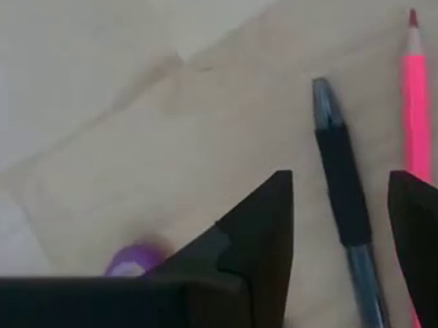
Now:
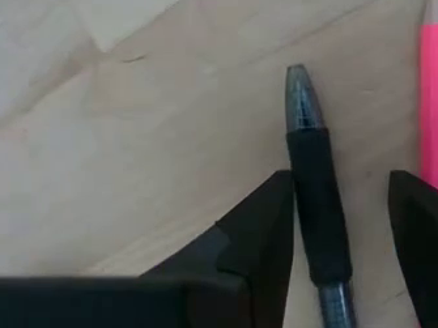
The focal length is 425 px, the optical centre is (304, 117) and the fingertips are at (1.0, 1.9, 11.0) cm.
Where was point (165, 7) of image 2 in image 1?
[230, 29]
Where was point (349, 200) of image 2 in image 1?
[369, 182]
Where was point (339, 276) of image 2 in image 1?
[362, 240]
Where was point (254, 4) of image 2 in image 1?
[295, 30]
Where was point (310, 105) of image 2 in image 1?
[332, 108]
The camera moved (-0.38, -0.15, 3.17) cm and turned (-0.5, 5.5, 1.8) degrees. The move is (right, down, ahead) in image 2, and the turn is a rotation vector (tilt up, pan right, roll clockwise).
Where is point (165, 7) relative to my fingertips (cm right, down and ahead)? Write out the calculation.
In image 1: (230, 29)
Lens distortion: small
With the camera's turn undone = (230, 29) rotated by (0.5, -5.5, -1.8) degrees = (184, 26)
Parallax in x = 184 - 165 = 19 px
Pixels from centre = 184 - 304 = -120 px
Depth = (focal length * move right - pixels from centre * move ahead) / parallax = (425 * (-0.38) - (-120) * 3.17) / 19 = (-161.5 - (-380.4)) / 19 = 218.9 / 19 = 11.5 cm
Right of the camera = (x - centre x) * depth / focal length = (165 - 304) * 11.5 / 425 = -3.8 cm
Down from the camera = (y - centre y) * depth / focal length = (7 - 117) * 11.5 / 425 = -3.0 cm
Offset = (right, down, depth) - fingertips = (-3.8, -3.0, 11.5) - (1.0, 1.9, 11.0) = (-4.8, -4.9, 0.5) cm
Between the fingers? no
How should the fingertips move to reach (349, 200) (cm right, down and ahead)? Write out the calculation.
In image 1: (369, 182)
Lens distortion: small
With the camera's turn undone = (369, 182) rotated by (0.5, -5.5, -1.8) degrees = (330, 176)
Parallax in y = 176 - 200 = -24 px
Pixels from centre = 176 - 117 = 59 px
Depth = (focal length * move down - pixels from centre * move ahead) / parallax = (425 * (-0.15) - 59 * 3.17) / (-24) = (-63.75 - 187.03) / (-24) = -250.78 / (-24) = 10.4 cm
Right of the camera = (x - centre x) * depth / focal length = (349 - 304) * 10.4 / 425 = 1.1 cm
Down from the camera = (y - centre y) * depth / focal length = (200 - 117) * 10.4 / 425 = 2.0 cm
Offset = (right, down, depth) - fingertips = (1.1, 2.0, 10.4) - (1.0, 1.9, 11.0) = (0.1, 0.1, -0.6) cm
Between the fingers? yes
